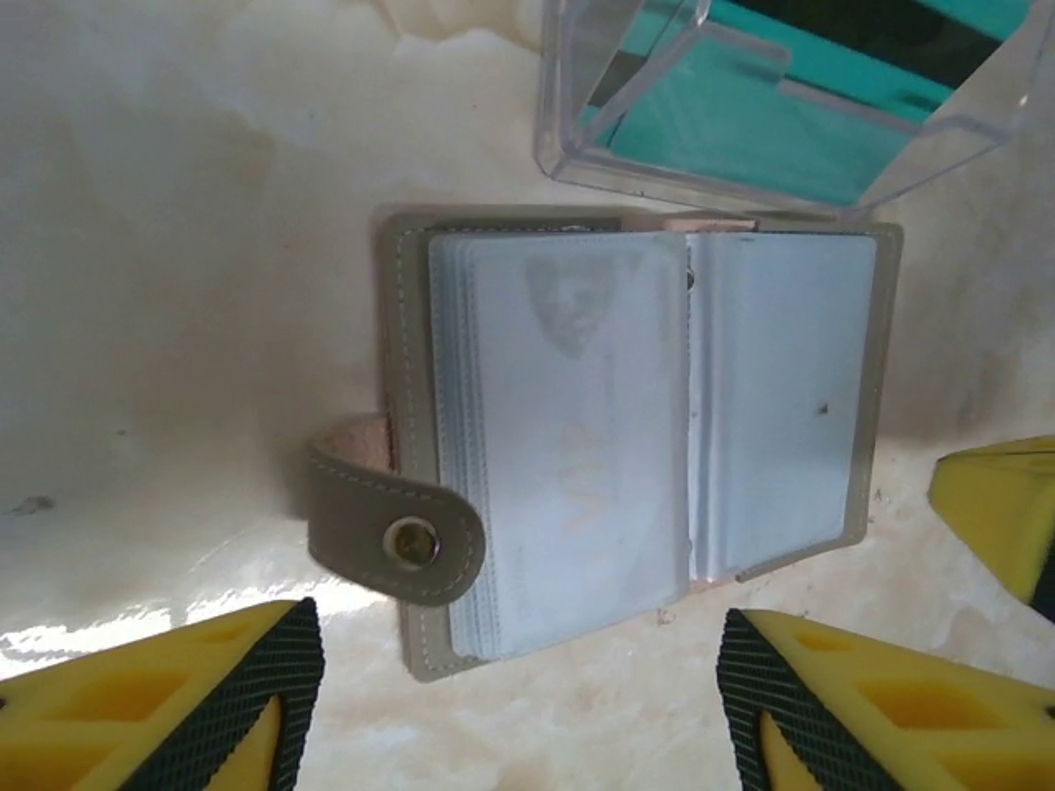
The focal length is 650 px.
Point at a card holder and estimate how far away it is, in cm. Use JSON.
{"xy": [401, 534], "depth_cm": 11.3}
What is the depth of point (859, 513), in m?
0.214
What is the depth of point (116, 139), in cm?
10.8
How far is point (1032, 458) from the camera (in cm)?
17.2
